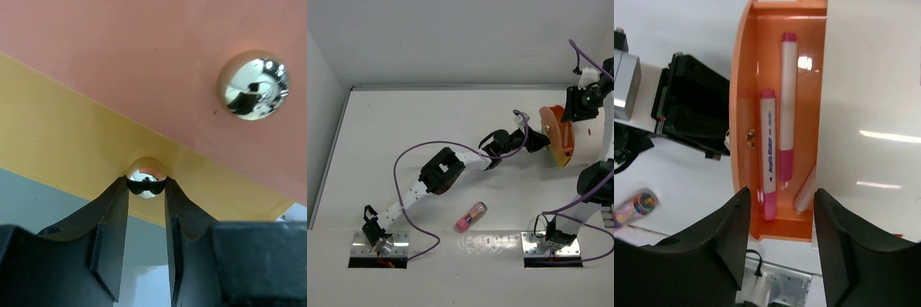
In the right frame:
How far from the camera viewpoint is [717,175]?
1.517 feet

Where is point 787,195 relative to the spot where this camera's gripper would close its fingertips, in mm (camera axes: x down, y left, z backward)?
(15, -10, -80)

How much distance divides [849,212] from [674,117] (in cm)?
17.6

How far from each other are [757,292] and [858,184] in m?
0.400

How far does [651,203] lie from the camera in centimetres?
49.7

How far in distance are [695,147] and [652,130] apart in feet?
0.168

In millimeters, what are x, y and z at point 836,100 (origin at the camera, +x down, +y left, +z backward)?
(-29, -38, -136)

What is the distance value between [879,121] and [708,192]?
15.61 inches

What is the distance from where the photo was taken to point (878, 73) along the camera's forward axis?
0.131 m

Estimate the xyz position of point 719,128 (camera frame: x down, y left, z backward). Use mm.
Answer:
(-24, 47, -249)

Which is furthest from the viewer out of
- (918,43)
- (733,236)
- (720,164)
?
(720,164)

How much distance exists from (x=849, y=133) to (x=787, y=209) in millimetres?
118

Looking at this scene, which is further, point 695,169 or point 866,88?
point 695,169

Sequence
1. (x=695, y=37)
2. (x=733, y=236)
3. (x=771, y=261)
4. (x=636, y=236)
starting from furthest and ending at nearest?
(x=636, y=236)
(x=771, y=261)
(x=695, y=37)
(x=733, y=236)

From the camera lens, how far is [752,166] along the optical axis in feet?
0.642

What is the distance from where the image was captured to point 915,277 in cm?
4.0

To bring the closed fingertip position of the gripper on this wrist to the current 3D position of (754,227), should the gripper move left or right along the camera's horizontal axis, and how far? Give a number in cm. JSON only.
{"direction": "left", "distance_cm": 2.0}

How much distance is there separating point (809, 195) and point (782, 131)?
0.061 metres

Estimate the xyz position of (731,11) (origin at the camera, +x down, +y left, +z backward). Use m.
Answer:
(-0.205, 0.052, -0.369)

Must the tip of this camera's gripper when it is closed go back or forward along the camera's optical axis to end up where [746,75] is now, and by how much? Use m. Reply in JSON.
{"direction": "forward", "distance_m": 0.020}

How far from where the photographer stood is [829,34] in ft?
0.456

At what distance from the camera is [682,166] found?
474mm

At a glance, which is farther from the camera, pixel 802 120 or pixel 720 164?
pixel 720 164

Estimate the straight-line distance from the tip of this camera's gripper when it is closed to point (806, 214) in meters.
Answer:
0.090

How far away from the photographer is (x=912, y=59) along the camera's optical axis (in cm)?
12.8

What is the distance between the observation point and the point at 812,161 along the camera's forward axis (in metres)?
0.213

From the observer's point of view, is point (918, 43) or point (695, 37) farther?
point (695, 37)
